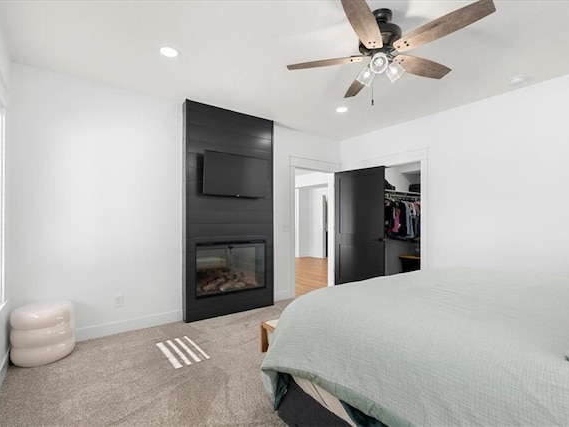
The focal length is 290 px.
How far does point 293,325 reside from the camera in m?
1.54

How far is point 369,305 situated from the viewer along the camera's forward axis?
4.66 ft

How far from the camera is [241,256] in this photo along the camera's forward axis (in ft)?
12.7

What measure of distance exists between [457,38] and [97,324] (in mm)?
4032

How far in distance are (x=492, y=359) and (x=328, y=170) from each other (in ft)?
13.8

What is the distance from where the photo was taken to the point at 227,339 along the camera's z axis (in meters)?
2.87

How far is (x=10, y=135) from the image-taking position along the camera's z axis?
2.51 m

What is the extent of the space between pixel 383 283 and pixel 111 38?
2665 millimetres

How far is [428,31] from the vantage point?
1.71 m

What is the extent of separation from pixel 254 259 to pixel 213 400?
2.20 meters

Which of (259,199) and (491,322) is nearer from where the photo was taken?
(491,322)

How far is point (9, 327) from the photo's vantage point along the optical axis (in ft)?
7.91

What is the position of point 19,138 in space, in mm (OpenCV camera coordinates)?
(-2351, -664, 2562)

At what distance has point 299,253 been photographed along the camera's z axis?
9.44 metres

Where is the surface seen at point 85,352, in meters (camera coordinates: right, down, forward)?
(-1.76, 1.23, 2.56)

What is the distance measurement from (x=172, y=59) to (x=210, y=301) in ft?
8.49

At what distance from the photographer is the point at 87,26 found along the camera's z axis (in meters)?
2.07

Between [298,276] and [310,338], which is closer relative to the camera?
[310,338]

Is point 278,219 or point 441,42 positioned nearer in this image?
point 441,42

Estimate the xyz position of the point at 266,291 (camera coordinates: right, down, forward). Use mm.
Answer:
(-251, 1074, 4042)

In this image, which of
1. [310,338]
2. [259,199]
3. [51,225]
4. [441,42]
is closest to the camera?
[310,338]

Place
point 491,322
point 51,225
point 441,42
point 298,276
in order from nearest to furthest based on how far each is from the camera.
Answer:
point 491,322
point 441,42
point 51,225
point 298,276

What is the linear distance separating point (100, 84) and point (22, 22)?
91 cm
